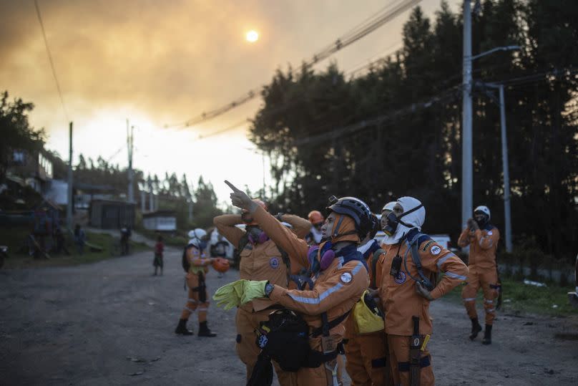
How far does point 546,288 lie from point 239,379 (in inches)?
435

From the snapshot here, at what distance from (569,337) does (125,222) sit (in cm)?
5447

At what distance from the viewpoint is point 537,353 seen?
26.6 ft

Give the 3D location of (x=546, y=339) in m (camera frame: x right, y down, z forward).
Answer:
(4.68, 2.67, 9.05)

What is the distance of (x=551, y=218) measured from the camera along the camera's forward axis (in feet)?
81.3

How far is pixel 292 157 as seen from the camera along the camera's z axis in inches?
1757

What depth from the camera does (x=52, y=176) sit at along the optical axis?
7312 cm

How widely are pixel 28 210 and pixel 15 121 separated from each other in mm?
7812

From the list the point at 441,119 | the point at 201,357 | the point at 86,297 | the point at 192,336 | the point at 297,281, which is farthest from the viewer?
the point at 441,119

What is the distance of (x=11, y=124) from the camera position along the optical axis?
38500 mm

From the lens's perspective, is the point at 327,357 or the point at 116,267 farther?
the point at 116,267

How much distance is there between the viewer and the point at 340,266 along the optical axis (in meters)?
3.65

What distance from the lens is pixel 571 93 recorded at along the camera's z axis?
2573 cm

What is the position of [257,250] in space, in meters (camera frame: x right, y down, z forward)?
(-0.36, 0.65, 5.66)

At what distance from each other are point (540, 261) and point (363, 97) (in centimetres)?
2515

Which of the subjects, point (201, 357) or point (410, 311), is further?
point (201, 357)

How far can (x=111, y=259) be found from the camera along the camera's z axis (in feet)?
103

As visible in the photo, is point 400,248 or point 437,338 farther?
point 437,338

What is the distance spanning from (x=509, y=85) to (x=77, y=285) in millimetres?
21916

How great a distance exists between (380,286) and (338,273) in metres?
1.55

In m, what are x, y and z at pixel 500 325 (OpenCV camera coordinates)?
(4.43, 2.78, 10.42)

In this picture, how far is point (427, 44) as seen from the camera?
34188mm

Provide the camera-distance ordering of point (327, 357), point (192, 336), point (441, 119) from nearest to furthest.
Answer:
point (327, 357), point (192, 336), point (441, 119)
